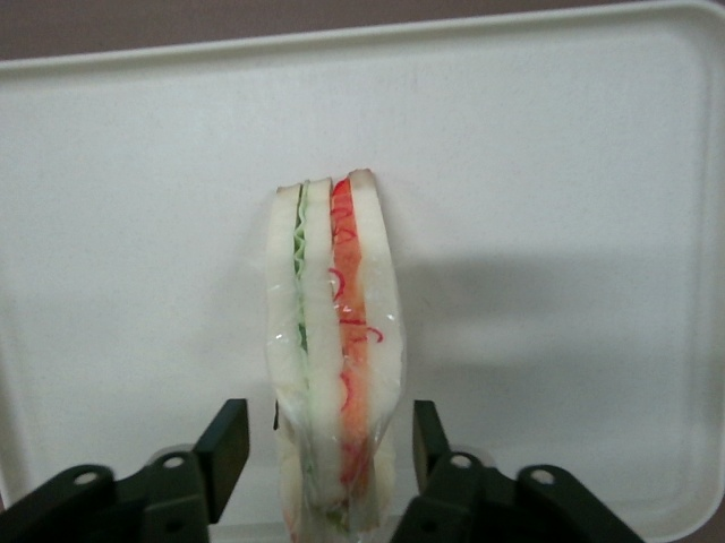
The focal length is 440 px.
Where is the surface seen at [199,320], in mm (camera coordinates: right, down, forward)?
(-84, 22, 223)

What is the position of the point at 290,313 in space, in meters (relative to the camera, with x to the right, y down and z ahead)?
(-0.026, 0.013, 0.154)

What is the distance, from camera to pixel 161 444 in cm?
23.5

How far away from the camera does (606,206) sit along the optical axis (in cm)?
20.9

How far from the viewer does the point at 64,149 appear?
0.21m

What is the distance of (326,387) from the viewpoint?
0.14 meters

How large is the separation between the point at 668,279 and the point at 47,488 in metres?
0.26

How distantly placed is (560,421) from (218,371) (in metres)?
0.18

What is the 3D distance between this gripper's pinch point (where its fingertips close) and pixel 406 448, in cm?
8.6

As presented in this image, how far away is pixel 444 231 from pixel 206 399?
0.15 meters

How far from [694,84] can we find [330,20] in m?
0.17

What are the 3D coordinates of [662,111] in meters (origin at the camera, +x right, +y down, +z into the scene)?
(0.137, -0.077, 0.201)

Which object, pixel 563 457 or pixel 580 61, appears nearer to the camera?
pixel 580 61

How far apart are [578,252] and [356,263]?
120mm

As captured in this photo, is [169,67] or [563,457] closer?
[169,67]

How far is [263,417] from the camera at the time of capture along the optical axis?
0.758 feet

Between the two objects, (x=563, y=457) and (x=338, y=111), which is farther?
(x=563, y=457)

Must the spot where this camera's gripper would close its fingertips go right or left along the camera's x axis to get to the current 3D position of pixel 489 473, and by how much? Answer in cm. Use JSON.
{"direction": "right", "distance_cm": 4.5}

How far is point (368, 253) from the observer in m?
0.16

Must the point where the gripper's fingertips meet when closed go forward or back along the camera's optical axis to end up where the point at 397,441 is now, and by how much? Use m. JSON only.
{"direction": "forward", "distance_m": 0.069}

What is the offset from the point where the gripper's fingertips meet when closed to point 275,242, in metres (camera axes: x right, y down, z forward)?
(-0.023, -0.066, 0.007)

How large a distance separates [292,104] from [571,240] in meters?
0.15

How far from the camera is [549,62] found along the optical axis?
19.9 cm

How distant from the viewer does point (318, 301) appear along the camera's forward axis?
15.4 centimetres

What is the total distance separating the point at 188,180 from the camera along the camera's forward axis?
0.690ft
